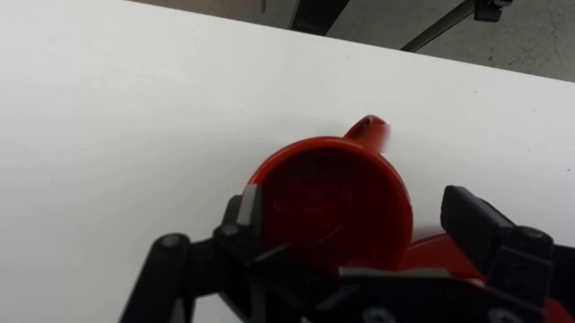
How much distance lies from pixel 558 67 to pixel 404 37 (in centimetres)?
63.3

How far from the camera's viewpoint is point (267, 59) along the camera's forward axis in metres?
0.244

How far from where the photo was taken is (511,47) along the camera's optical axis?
1205 millimetres

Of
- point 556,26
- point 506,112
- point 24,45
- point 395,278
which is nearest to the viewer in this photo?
point 395,278

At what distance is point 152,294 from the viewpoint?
0.084 meters

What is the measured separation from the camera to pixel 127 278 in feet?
0.805

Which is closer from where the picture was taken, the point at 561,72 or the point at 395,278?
the point at 395,278

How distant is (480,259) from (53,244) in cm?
26.9

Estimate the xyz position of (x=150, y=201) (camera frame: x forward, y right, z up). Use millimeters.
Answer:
(243, -102, -29)

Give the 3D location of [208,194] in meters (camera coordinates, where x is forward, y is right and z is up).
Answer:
(0.246, -0.060, -0.024)

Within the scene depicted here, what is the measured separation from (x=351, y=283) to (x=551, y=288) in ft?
0.263

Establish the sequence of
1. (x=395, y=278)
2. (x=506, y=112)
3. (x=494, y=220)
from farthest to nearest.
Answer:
(x=506, y=112)
(x=494, y=220)
(x=395, y=278)

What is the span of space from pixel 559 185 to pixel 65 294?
1.301 feet

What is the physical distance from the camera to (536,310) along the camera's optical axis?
75 mm

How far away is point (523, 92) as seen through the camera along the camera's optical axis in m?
0.265

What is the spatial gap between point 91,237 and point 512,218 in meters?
0.329

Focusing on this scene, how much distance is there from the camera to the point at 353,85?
0.824 feet

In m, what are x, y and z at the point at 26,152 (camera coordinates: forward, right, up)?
(0.233, -0.185, 0.007)

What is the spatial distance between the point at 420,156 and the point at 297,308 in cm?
21.1

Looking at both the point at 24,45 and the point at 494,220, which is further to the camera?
the point at 24,45

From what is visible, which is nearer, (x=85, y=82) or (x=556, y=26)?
(x=85, y=82)

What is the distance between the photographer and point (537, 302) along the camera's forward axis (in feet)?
0.262

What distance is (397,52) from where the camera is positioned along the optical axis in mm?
252
